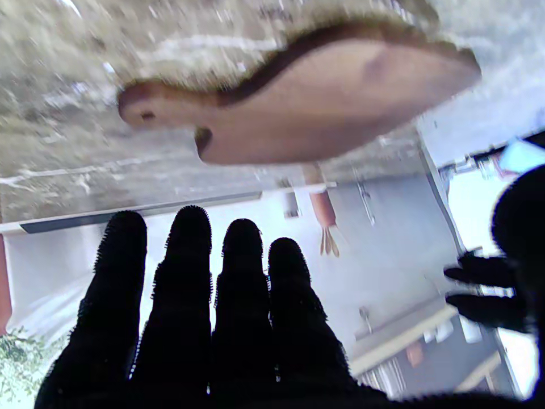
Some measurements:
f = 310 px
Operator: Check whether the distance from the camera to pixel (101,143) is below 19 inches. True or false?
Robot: true
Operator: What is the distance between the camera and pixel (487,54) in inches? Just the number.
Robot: 11.5
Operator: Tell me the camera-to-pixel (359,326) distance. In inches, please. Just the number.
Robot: 33.0
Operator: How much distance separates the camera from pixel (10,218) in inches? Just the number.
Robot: 14.6
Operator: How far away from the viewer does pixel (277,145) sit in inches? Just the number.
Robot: 13.9
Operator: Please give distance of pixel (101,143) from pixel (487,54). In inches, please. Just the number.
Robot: 13.7
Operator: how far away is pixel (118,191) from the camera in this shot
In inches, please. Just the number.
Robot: 15.5
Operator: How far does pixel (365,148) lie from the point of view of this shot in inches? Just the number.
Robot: 19.7
